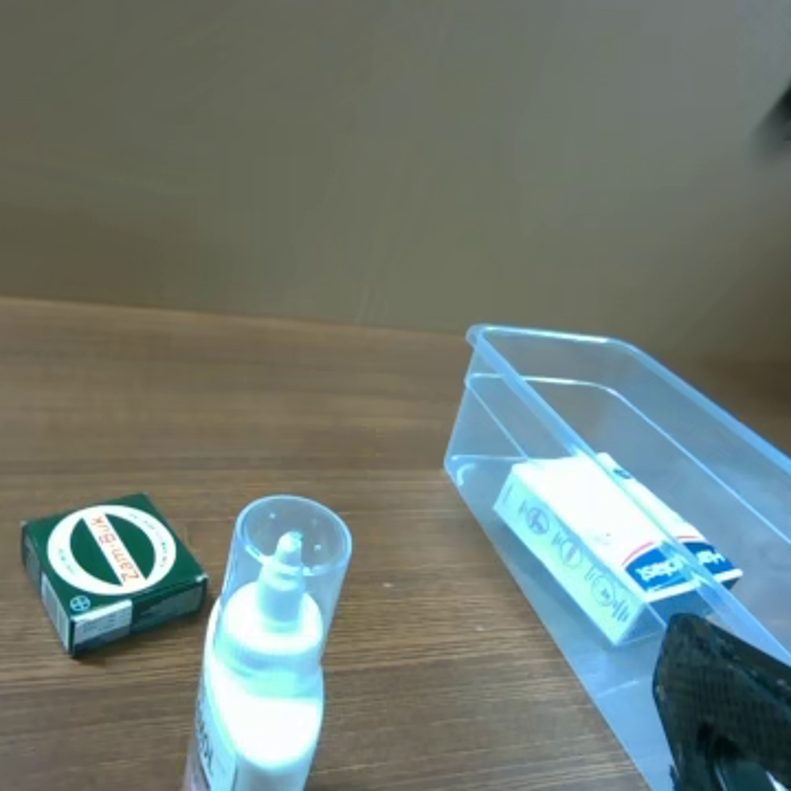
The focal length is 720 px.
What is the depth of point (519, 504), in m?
0.397
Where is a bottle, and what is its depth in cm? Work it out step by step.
Pixel: (260, 704)
Endpoints: (208, 637), (320, 657)
Size in the image = √((320 - 208)² + (657 - 637)²) = 114 px
True size ≈ 3.1 cm
Distance from the camera = focal length · true size / size in the image = 720 · 3.1 / 114 = 19.6 cm
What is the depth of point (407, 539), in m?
0.413
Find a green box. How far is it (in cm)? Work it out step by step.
Pixel: (113, 570)
Endpoints: (40, 591), (181, 542)
Size in the image = √((181 - 40)² + (591 - 542)²) = 149 px
True size ≈ 6.5 cm
Distance from the camera = focal length · true size / size in the image = 720 · 6.5 / 149 = 31.4 cm
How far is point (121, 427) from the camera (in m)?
0.452
